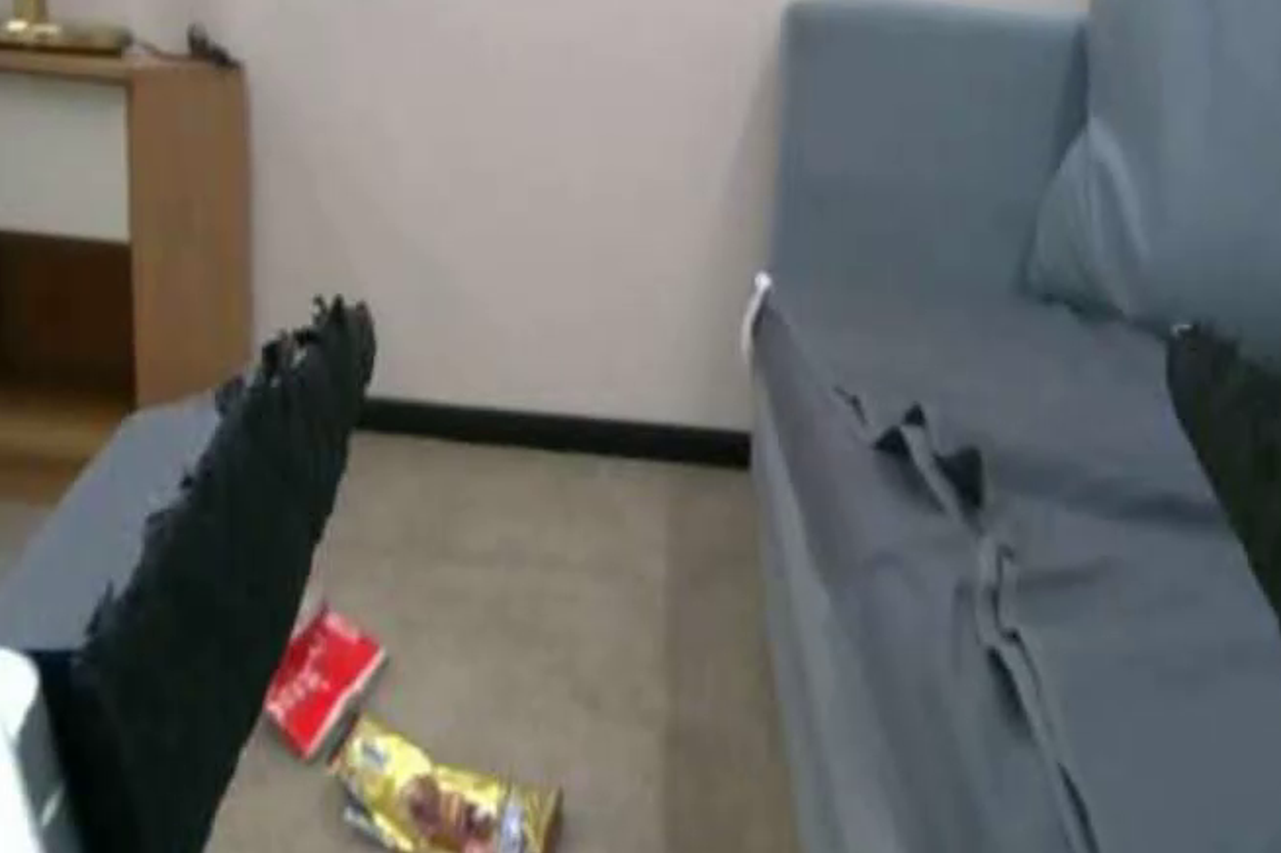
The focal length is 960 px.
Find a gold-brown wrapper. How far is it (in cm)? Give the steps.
Position in the image: (472, 822)
Opposite edges: (334, 765), (553, 849)
Apparent span = sqrt((553 - 334)^2 + (849 - 765)^2) = 235 px
Actual span: about 20.2 cm
Distance = focal length * actual span / apparent span = 960 * 20.2 / 235 = 82.5 cm
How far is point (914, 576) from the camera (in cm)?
52.3
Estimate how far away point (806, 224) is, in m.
1.388
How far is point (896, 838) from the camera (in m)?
0.413
